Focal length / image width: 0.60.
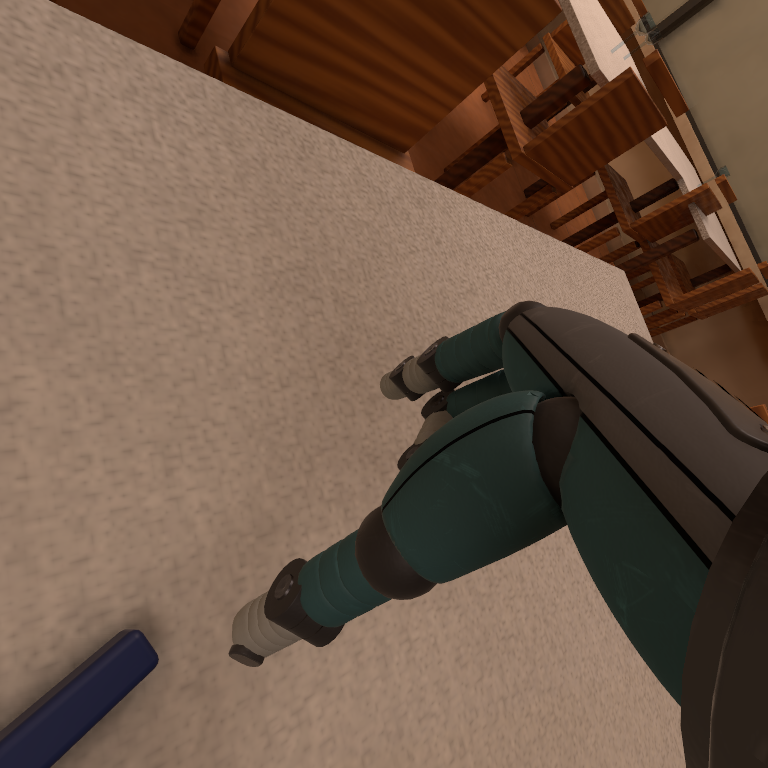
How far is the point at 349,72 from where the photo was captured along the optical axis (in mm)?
777

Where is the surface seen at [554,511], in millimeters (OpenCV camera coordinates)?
(27, 20, 75)

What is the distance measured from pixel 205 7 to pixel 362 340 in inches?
57.68

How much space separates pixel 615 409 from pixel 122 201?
0.703 ft

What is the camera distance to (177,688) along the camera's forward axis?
0.158m

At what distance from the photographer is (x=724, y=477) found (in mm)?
54

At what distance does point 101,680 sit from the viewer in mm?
134

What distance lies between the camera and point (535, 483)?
0.243 feet

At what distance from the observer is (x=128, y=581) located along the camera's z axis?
159 mm

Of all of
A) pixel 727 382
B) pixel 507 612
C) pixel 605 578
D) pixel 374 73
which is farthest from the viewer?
pixel 727 382

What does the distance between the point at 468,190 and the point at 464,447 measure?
1852 millimetres

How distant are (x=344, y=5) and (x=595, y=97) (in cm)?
110.8

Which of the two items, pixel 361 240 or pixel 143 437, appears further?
pixel 361 240

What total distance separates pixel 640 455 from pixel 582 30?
198.9 centimetres

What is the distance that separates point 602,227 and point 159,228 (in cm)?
307.0

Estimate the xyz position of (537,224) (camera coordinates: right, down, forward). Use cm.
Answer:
(96.6, -100.3, 299.7)

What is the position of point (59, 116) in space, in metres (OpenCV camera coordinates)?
(-0.134, -0.110, 0.197)

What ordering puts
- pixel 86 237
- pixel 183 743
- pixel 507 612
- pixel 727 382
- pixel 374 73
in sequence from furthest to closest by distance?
1. pixel 727 382
2. pixel 374 73
3. pixel 507 612
4. pixel 86 237
5. pixel 183 743

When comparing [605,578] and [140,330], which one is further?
[140,330]

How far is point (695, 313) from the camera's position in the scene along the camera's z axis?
10.121 feet

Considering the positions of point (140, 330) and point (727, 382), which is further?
point (727, 382)

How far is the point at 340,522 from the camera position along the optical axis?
0.226m

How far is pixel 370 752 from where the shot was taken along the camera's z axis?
198 mm
